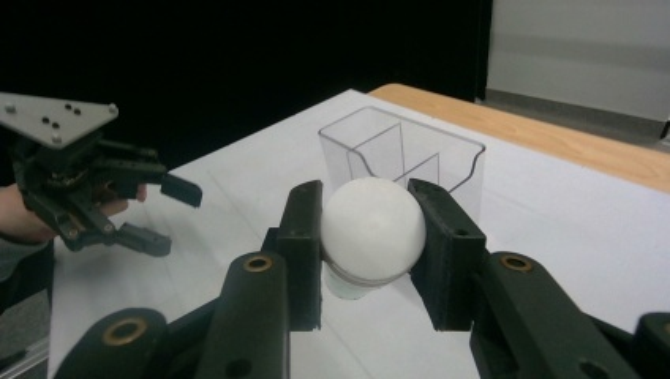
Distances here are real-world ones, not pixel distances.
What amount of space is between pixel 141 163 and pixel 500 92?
1.945 metres

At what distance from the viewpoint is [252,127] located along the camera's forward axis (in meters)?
0.966

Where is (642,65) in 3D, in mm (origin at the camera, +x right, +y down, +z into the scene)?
(1219, -489, 1352)

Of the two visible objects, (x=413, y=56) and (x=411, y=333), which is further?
(x=413, y=56)

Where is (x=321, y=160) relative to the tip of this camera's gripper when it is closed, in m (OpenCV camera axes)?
(-0.026, -0.045, 0.345)

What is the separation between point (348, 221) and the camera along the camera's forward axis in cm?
8.7

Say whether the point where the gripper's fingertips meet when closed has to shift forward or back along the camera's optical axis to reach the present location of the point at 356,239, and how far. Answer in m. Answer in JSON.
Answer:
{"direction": "back", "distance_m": 0.027}

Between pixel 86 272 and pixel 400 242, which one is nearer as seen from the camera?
pixel 400 242

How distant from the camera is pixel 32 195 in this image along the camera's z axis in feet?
0.856

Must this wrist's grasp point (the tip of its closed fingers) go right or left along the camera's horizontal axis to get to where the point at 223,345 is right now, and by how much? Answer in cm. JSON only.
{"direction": "left", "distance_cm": 2.5}

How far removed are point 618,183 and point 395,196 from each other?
1.108 ft

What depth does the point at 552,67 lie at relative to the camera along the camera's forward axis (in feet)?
5.238

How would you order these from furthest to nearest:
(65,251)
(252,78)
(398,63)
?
(398,63) > (252,78) > (65,251)

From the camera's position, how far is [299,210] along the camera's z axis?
8.7 cm

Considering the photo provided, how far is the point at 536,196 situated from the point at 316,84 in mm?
822

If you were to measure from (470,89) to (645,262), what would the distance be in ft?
4.434

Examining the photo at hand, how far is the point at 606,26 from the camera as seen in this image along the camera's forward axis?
1.373 meters

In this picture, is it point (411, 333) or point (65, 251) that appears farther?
point (65, 251)

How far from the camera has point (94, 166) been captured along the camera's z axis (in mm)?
295

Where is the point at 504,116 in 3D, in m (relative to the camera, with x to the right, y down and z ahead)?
(0.247, -0.106, 0.496)

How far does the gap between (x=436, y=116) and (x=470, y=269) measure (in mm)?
487

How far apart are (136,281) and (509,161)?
41.0cm

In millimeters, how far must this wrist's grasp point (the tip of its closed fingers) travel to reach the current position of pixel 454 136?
171

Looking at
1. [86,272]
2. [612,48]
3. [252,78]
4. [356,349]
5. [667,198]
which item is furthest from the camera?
[612,48]

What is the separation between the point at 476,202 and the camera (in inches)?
9.91

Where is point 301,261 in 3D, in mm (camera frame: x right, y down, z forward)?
(-7, 16, 75)

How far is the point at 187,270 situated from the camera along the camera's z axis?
0.340 meters
